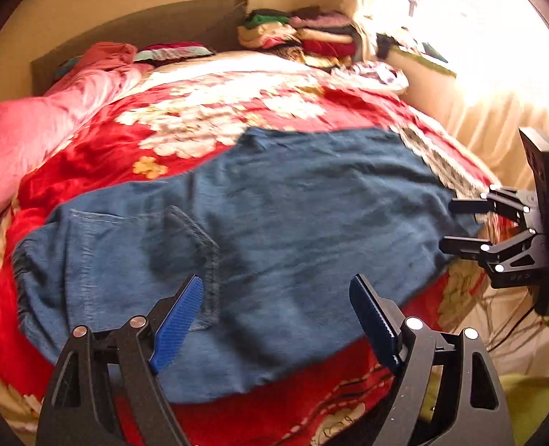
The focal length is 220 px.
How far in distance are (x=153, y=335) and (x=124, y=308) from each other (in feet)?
0.22

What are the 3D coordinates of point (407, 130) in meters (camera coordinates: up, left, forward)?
(0.148, -0.213, 0.289)

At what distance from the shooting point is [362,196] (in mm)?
194

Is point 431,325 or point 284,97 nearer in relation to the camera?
point 431,325

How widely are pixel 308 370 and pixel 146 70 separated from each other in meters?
1.68

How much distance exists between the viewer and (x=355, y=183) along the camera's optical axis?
202mm

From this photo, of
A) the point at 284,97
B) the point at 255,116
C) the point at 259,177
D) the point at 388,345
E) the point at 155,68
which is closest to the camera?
the point at 388,345

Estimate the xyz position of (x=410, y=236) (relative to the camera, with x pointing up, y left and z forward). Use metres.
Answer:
(-0.013, -0.123, 0.174)

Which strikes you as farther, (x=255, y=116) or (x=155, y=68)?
(x=155, y=68)

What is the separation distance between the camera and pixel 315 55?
1.38 metres

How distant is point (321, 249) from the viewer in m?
0.16

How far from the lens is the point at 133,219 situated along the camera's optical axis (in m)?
0.15

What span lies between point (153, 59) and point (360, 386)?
1.82 m

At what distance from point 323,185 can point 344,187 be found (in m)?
0.02

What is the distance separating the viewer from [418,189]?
211 mm

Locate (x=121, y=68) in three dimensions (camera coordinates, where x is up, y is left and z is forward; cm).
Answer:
(84.7, 84.3, 78.2)

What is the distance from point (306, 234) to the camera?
16.9 cm

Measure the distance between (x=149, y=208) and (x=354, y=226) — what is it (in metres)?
0.17

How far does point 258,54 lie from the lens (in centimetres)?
110.4

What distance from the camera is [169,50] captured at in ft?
3.62

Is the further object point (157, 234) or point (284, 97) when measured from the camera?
point (284, 97)

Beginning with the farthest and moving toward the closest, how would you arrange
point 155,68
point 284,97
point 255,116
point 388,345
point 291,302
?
point 155,68, point 284,97, point 255,116, point 291,302, point 388,345

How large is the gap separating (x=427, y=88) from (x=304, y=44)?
1.01 m
